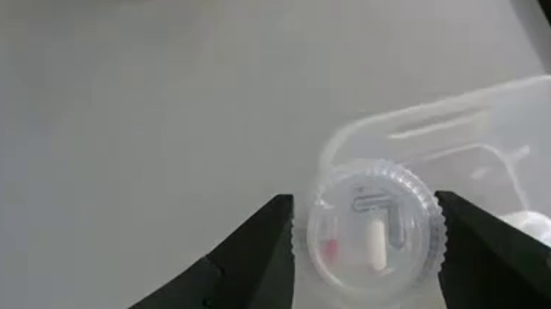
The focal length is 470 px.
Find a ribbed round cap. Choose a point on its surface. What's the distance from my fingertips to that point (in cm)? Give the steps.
Where the fingertips would meet: at (371, 216), depth ≈ 10.9 cm
Ribbed round cap: at (310, 241), depth ≈ 9.4 cm
Forward = object depth - fingertip depth = 9.4 - 10.9 = -1.5 cm
Right of the fingertips ≈ -1.4 cm
Down from the fingertips ≈ 0.2 cm
Distance = √(forward² + right² + down²) = √((-1.5)² + (-1.4)² + 0.2²) = 2.1 cm
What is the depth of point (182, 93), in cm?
29.0
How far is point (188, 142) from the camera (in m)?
0.282
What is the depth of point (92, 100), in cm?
28.3
